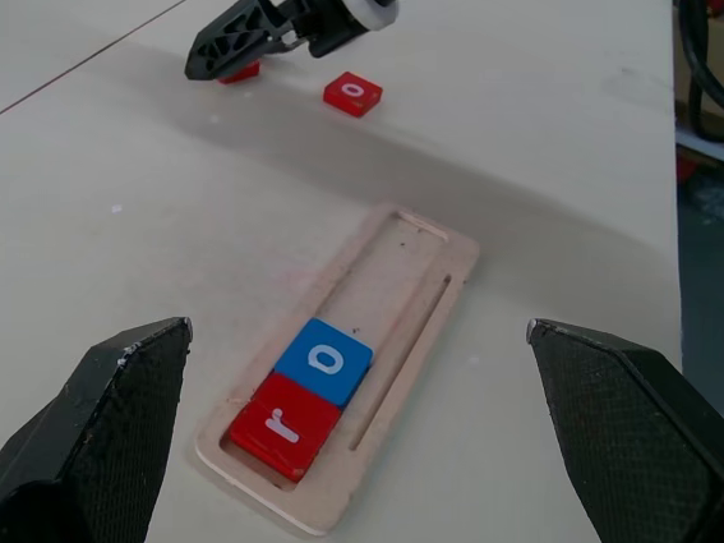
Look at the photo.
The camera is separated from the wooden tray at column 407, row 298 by 22.8 cm.
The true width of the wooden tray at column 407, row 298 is 5.9 cm.
